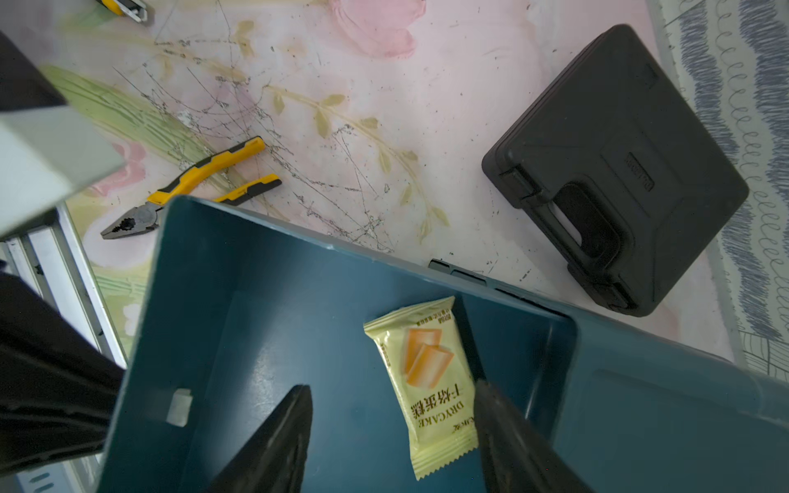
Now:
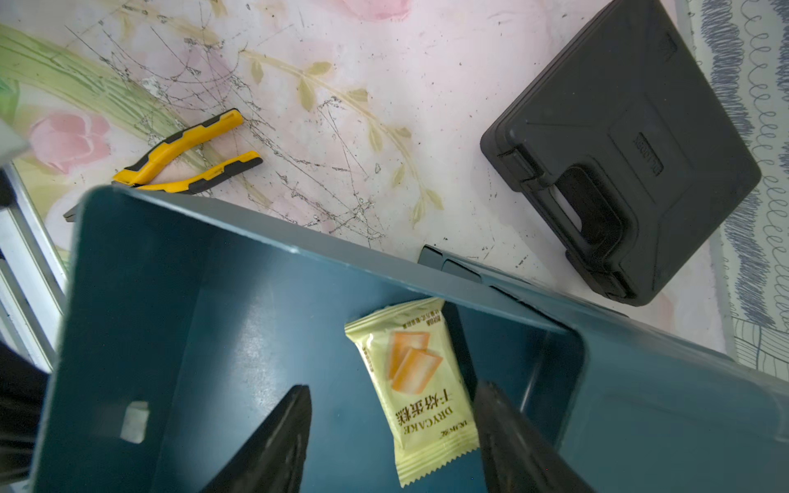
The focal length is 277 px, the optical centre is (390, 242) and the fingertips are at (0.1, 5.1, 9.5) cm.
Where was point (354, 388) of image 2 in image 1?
[371, 384]
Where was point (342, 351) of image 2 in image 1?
[361, 348]
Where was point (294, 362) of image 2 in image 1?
[316, 359]
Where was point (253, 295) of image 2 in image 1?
[280, 297]
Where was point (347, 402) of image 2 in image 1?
[364, 398]
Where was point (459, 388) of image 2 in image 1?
[469, 383]
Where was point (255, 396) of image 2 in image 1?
[279, 393]
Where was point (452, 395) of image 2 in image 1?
[463, 390]
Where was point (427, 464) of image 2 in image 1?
[441, 458]
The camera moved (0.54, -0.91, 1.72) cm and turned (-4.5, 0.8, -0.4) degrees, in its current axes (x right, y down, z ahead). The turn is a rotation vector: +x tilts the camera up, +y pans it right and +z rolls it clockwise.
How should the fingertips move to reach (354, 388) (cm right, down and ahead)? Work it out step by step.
Same point in image 1: (371, 384)
Lens distortion: small
Corrected for the turn = (371, 384) rotated by (4.5, -0.8, 0.4) degrees = (367, 358)
Disparity in y = 358 - 388 = -30 px
Pixels from centre = 358 - 242 = 116 px
Depth = (focal length × move down - pixels from centre × move ahead) / disparity = (277 × (-0.91) - 116 × 1.72) / (-30) = (-252.07 - 199.52) / (-30) = -451.59 / (-30) = 15.1 cm
Right of the camera ≈ -2.0 cm
Down from the camera ≈ 7.4 cm
From the fingertips = (right, down, depth) - fingertips = (-2.0, 7.4, 15.1) - (0.1, 5.1, 9.5) = (-2.1, 2.3, 5.6) cm
Would the fingertips close on that exact spot? no
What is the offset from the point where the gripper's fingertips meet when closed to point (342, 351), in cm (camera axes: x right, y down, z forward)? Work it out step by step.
Same point in image 1: (361, 348)
Lens distortion: small
Corrected for the turn = (361, 348) rotated by (4.5, -0.8, 0.4) degrees = (357, 324)
Disparity in y = 324 - 351 = -27 px
Pixels from centre = 324 - 242 = 82 px
Depth = (focal length × move down - pixels from centre × move ahead) / disparity = (277 × (-0.91) - 82 × 1.72) / (-27) = (-252.07 - 141.04) / (-27) = -393.11 / (-27) = 14.6 cm
Right of the camera ≈ -2.5 cm
Down from the camera ≈ 5.4 cm
From the fingertips = (right, down, depth) - fingertips = (-2.5, 5.4, 14.6) - (0.1, 5.1, 9.5) = (-2.6, 0.3, 5.1) cm
Would the fingertips close on that exact spot? no
